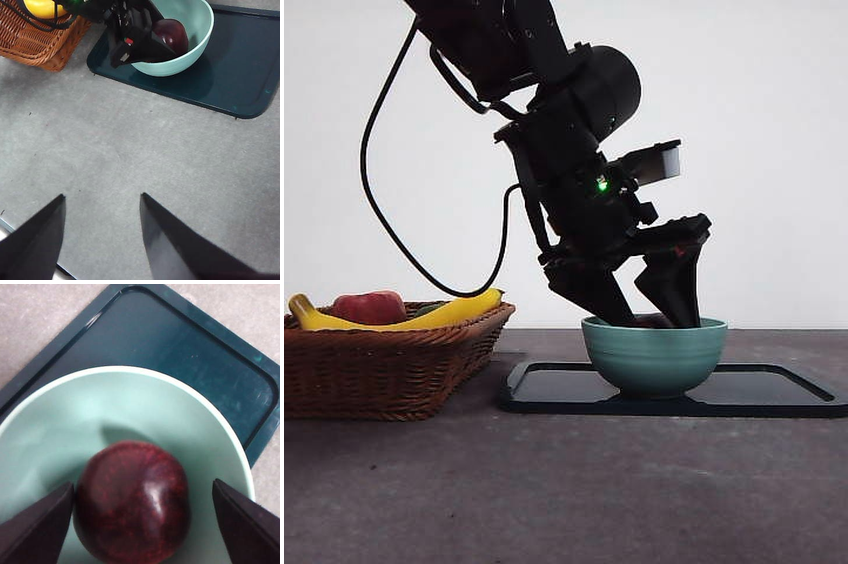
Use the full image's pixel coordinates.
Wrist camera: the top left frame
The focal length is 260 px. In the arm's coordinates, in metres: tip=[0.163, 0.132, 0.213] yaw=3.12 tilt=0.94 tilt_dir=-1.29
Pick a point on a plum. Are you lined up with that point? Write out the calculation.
Plum: at (172, 34)
Where the gripper would land if lowered straight down: (169, 250)
Offset right in the picture: about 0.043 m
Offset up in the picture: about 0.235 m
Picture right, in the arm's axes = (cos(yaw), sin(yaw)) = (cos(3.12), sin(3.12)) = (-1.000, 0.022)
Picture up, in the arm's axes = (-sin(yaw), cos(yaw)) = (-0.022, -1.000)
Move = offset right * picture right + offset up * picture up = 0.043 * (-1.000, 0.022) + 0.235 * (-0.022, -1.000) = (-0.048, -0.234) m
New position = tip + move = (0.163, 0.132) + (-0.048, -0.234) = (0.115, -0.102) m
Length of the move = sqrt((-0.048)^2 + (-0.234)^2) = 0.239 m
Lined up (within 0.02 m)? 0.239 >= 0.02, so no
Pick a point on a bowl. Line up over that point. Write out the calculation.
Bowl: at (184, 58)
Where the gripper would land if lowered straight down: (169, 250)
Offset right in the picture: about 0.051 m
Offset up in the picture: about 0.199 m
Picture right, in the arm's axes = (cos(yaw), sin(yaw)) = (cos(3.12), sin(3.12)) = (-1.000, 0.022)
Picture up, in the arm's axes = (-sin(yaw), cos(yaw)) = (-0.022, -1.000)
Move = offset right * picture right + offset up * picture up = 0.051 * (-1.000, 0.022) + 0.199 * (-0.022, -1.000) = (-0.055, -0.198) m
New position = tip + move = (0.163, 0.132) + (-0.055, -0.198) = (0.108, -0.066) m
Length of the move = sqrt((-0.055)^2 + (-0.198)^2) = 0.205 m
Lined up before moving (within 0.02 m)? 0.205 >= 0.02, so no
